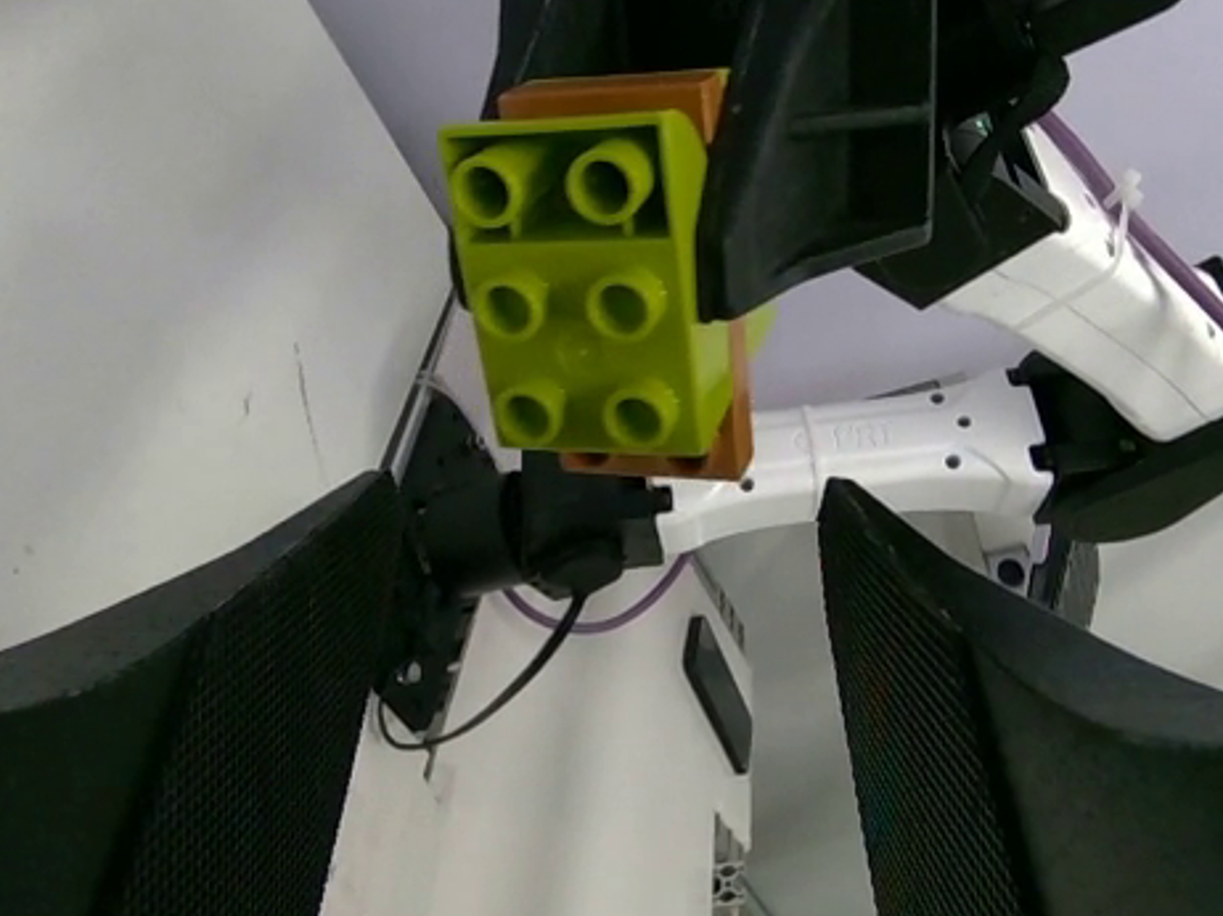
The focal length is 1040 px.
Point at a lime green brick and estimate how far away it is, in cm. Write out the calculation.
Location: (575, 210)
Edge pixels: (570, 120), (609, 452)
Apparent size = √((609 - 570)² + (452 - 120)²) = 334 px
True size ≈ 4.5 cm
Distance = focal length · true size / apparent size = 1040 · 4.5 / 334 = 14.0 cm
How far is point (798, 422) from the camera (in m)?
0.53
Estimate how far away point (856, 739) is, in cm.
12.1
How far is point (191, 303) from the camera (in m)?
0.47
